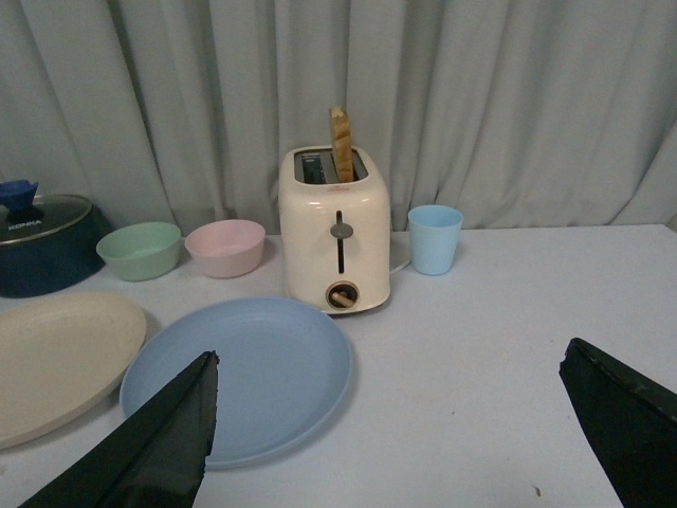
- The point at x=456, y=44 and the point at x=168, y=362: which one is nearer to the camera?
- the point at x=168, y=362
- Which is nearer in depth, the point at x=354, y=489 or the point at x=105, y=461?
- the point at x=105, y=461
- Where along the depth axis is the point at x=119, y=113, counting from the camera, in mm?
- 583 millimeters
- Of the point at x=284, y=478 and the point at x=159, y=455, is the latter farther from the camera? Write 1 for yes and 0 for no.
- 0
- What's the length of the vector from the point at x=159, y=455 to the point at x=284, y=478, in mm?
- 313 millimeters
